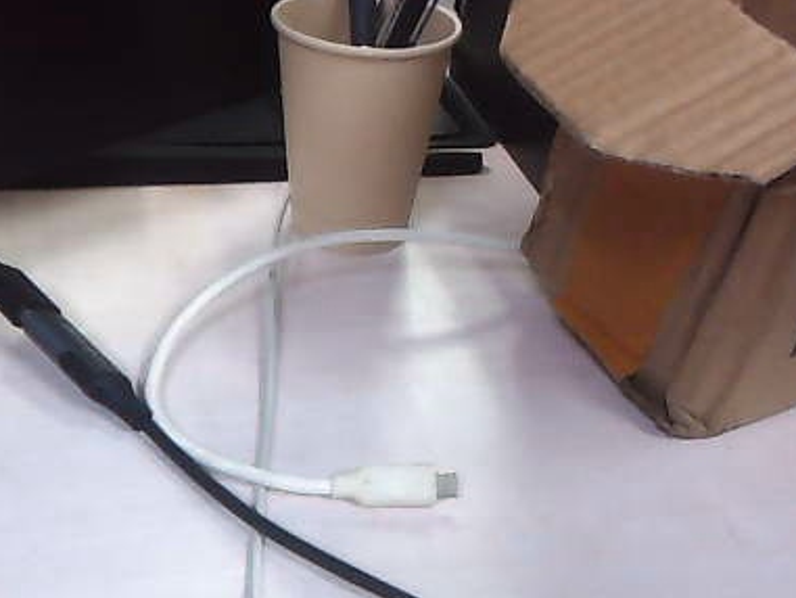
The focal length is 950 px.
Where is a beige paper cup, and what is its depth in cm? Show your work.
Location: (360, 103)
Endpoints: (285, 114), (437, 100)
Span in pixels = √((437 - 285)² + (114 - 100)²) = 153 px
Real span ≈ 6.0 cm
Depth = focal length × real span / span in pixels = 950 × 6.0 / 153 = 37.3 cm
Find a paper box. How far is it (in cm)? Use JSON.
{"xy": [755, 57], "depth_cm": 24.1}
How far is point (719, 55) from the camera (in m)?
0.244
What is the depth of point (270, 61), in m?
0.430
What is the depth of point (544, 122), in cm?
47.5
